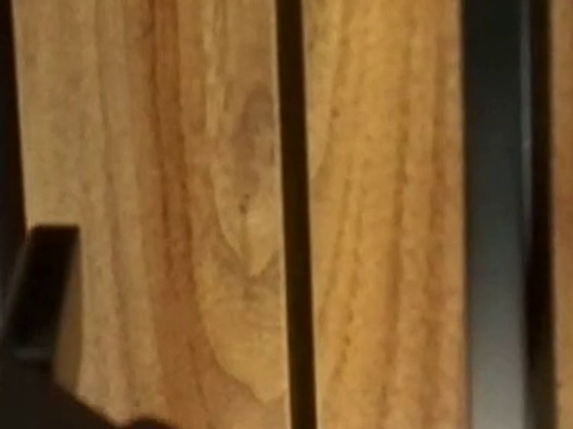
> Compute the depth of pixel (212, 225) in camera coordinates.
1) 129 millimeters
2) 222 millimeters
2)
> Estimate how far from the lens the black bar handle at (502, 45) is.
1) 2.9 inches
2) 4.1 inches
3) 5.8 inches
3)
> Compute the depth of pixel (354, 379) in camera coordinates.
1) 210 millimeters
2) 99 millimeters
1)
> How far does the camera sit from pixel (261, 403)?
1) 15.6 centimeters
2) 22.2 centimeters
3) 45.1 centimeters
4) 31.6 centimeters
2)
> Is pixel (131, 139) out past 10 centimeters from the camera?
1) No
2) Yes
2)
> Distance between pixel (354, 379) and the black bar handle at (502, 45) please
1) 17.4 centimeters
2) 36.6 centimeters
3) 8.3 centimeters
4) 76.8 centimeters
3)
